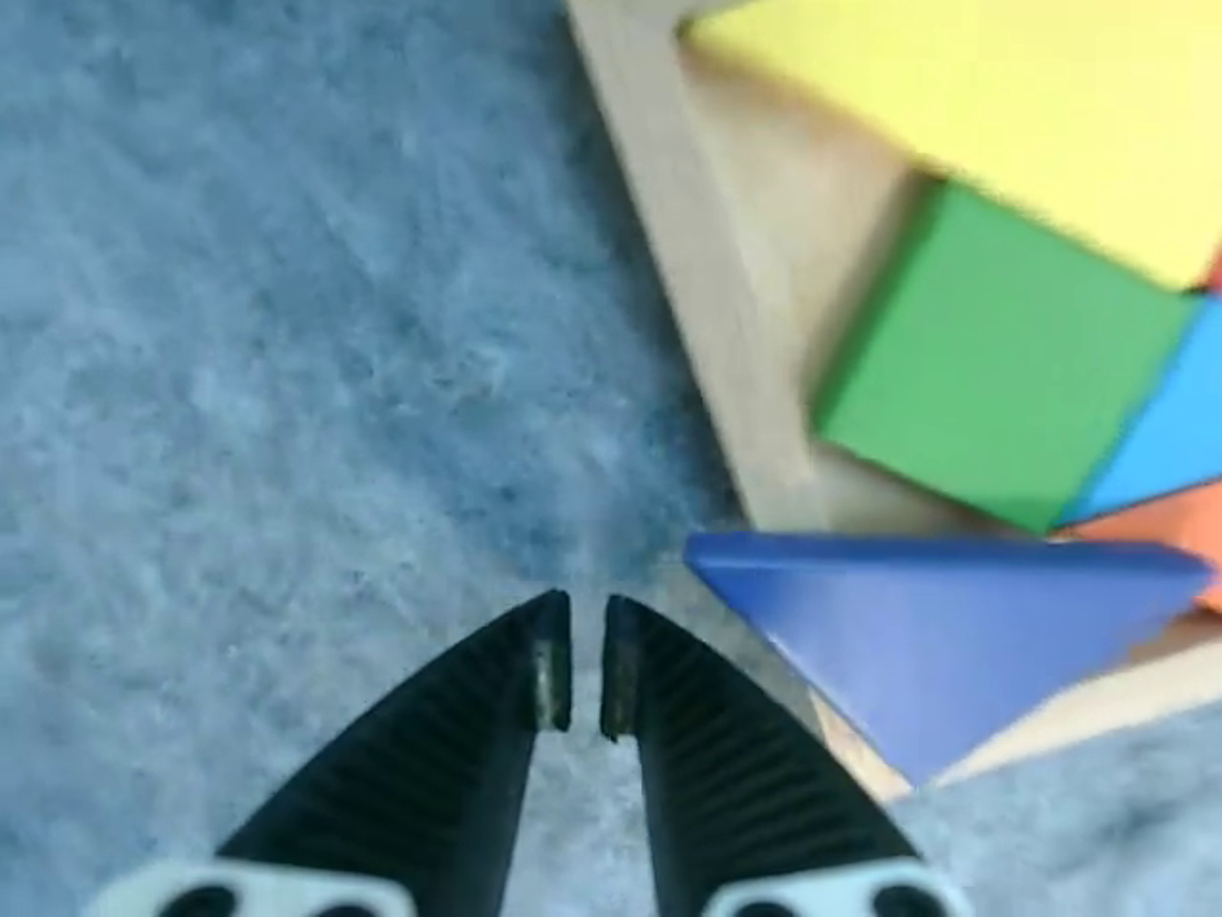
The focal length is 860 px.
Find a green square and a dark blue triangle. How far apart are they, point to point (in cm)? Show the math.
Green square: pixel (995, 367), depth ≈ 10.8 cm
Dark blue triangle: pixel (936, 640), depth ≈ 11.0 cm
Offset in the image plane ≈ 3.5 cm
Depth offset = 11.0 - 10.8 = 0.2 cm
Total distance = sqrt(offset in the image plane^2 + depth offset^2) = sqrt(3.5^2 + 0.2^2) = 3.5 cm
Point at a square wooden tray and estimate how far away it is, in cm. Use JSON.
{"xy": [770, 201], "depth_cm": 10.9}
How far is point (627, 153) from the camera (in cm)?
10.2
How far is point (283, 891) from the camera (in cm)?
7.3
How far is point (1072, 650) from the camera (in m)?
0.11
